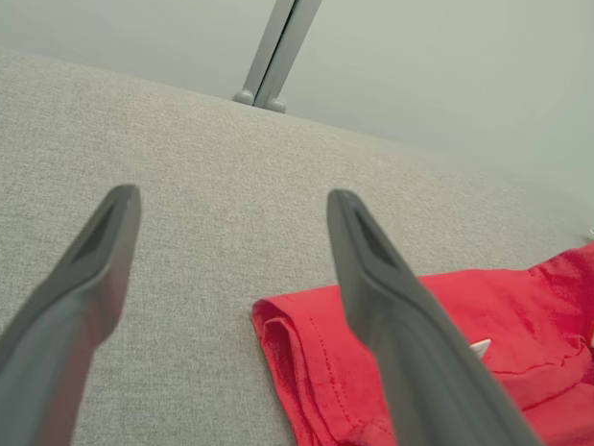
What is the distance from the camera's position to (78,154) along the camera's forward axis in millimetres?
307

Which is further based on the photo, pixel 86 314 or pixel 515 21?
pixel 515 21

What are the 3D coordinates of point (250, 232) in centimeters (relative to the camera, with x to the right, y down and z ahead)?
(-3.2, 0.6, 32.4)

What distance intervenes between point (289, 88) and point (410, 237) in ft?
1.848

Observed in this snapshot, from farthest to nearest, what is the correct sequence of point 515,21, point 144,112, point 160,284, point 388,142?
point 515,21, point 388,142, point 144,112, point 160,284

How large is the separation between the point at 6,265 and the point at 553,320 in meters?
0.376

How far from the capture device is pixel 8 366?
5.9cm

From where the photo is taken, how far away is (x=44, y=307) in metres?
0.068

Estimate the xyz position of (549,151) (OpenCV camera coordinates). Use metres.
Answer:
(0.577, -0.169, 1.160)

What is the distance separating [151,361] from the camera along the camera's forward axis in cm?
22.6

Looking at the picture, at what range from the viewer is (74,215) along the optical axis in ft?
0.867

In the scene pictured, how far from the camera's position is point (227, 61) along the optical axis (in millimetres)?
814

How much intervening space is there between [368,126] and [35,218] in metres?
0.812

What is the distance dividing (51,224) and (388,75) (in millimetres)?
794

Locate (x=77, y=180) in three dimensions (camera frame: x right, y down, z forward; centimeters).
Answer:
(-14.3, -2.7, 28.7)

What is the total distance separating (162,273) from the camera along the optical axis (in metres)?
0.264

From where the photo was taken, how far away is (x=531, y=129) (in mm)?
1102

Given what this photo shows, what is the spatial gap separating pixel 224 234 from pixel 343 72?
26.17 inches

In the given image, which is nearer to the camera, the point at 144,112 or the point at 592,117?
the point at 144,112

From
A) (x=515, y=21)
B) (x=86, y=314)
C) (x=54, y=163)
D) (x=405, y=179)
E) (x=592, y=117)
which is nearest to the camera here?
(x=86, y=314)

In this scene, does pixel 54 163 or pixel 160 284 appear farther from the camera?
pixel 54 163

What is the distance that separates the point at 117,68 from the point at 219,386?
2.243ft

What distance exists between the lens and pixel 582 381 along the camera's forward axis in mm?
352
